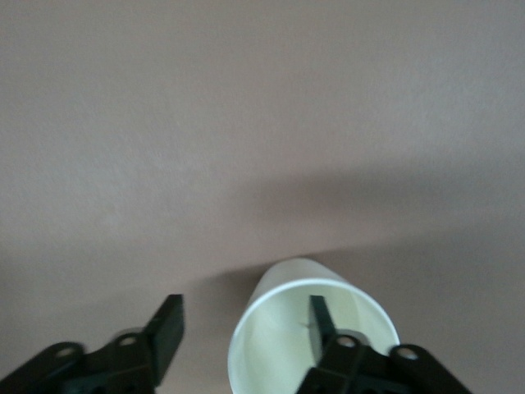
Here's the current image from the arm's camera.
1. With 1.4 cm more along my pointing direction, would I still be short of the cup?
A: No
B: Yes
B
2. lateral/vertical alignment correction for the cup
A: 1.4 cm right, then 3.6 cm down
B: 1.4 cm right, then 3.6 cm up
A
